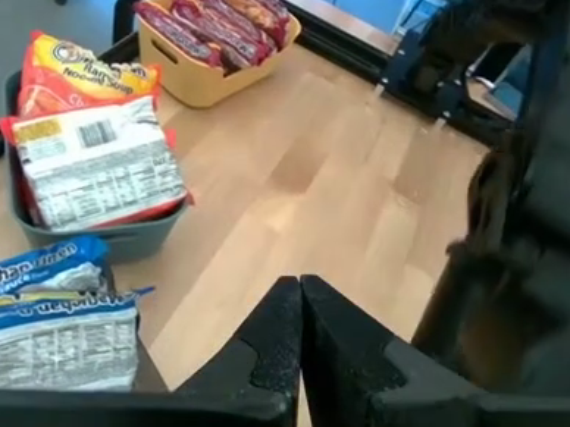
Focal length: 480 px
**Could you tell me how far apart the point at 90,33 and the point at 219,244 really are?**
about 1.847 m

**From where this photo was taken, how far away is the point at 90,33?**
about 1.970 m

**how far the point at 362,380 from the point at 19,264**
about 0.311 m

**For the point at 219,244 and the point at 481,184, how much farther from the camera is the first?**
about 0.225 m

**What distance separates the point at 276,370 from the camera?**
about 0.063 m

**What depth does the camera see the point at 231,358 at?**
about 0.066 m

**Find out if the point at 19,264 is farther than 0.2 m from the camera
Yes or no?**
yes

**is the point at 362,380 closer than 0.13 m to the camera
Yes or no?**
yes

